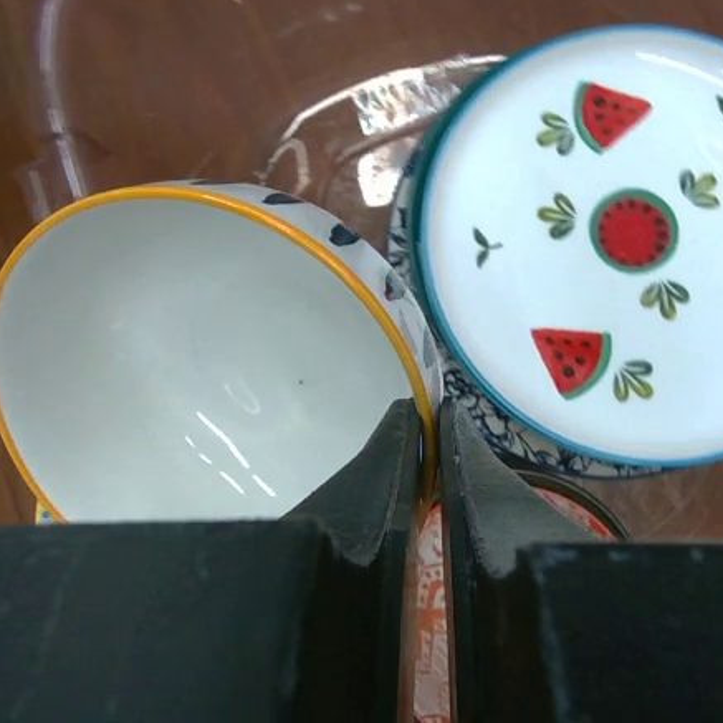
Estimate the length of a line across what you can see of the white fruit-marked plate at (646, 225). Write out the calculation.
Physical size ≈ 20.5 cm
Edges: (578, 36), (719, 458)
Size in the image = √((719 - 578)² + (458 - 36)²) = 445 px
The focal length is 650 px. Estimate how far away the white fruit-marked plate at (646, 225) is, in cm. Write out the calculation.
Distance from the camera = focal length × physical size / size in the image = 650 × 20.5 / 445 = 29.9 cm
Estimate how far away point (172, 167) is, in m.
0.38
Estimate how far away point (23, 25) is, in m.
0.39
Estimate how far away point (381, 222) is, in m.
0.37
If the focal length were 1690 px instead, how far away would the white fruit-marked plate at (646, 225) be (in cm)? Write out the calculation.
Distance from the camera = focal length × physical size / size in the image = 1690 × 20.5 / 445 = 77.9 cm
